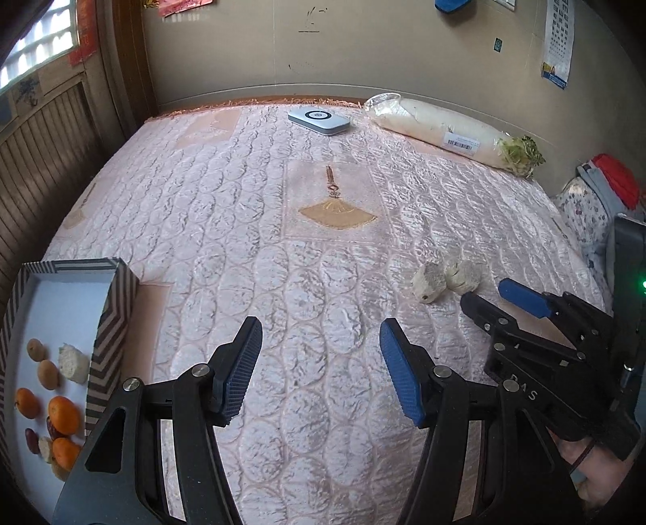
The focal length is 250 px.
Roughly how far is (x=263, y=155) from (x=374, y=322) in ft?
0.810

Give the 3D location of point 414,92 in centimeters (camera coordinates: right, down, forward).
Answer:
(27.8, -50.3, 56.4)

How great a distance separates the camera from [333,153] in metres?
0.311

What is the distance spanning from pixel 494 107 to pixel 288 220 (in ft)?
2.796

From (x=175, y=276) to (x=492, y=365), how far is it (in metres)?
0.240

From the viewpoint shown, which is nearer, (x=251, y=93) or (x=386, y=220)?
(x=386, y=220)

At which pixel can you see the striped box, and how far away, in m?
(109, 323), 0.133 m

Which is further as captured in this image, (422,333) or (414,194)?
(414,194)

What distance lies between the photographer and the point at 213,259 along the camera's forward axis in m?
0.203

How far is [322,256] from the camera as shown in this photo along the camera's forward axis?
212 millimetres

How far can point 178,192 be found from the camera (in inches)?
10.09

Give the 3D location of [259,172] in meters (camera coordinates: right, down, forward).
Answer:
(-0.071, -0.110, 0.277)

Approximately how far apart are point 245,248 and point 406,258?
0.143 m

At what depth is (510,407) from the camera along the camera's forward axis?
0.050 meters

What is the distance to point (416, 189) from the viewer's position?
27.6cm

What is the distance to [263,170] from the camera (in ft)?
0.926

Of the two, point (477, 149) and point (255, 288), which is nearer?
point (255, 288)

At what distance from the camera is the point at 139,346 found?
0.152 m
